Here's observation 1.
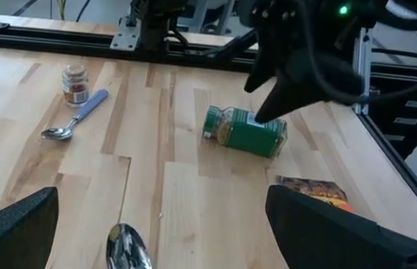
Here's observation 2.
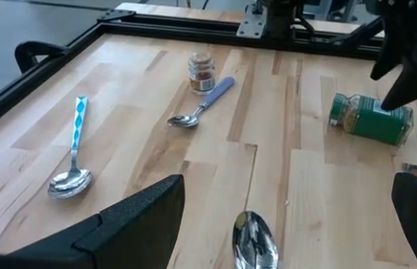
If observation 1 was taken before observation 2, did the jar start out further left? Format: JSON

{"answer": "yes"}

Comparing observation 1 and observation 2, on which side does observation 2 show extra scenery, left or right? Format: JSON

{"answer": "left"}

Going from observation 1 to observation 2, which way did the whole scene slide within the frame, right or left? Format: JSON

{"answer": "right"}

